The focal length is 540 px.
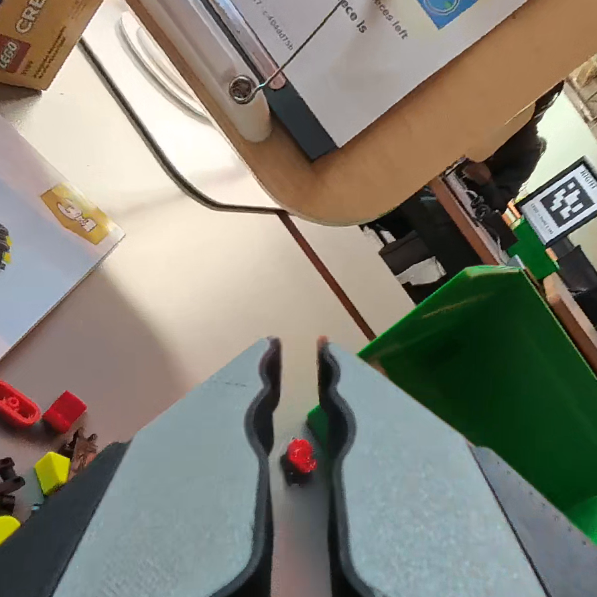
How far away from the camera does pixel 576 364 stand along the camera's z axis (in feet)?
1.47

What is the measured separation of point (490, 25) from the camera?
277 millimetres

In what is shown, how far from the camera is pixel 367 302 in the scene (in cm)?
44.2

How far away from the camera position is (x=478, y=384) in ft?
1.54

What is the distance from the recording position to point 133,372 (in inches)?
7.60

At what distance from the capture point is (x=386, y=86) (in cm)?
27.0

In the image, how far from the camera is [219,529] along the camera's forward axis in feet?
0.24
